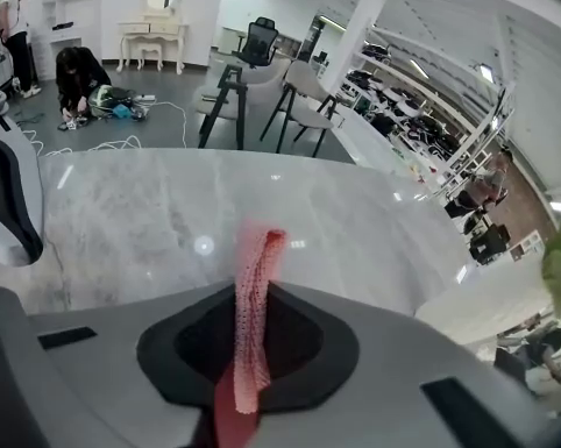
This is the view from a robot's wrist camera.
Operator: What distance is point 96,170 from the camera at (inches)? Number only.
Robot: 5.3
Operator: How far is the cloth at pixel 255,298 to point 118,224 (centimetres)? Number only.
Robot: 15.0
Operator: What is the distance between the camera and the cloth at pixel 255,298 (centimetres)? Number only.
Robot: 9.3
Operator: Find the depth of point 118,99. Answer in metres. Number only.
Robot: 0.885
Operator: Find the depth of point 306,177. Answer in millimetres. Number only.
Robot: 278
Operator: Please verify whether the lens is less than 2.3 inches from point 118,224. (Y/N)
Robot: N
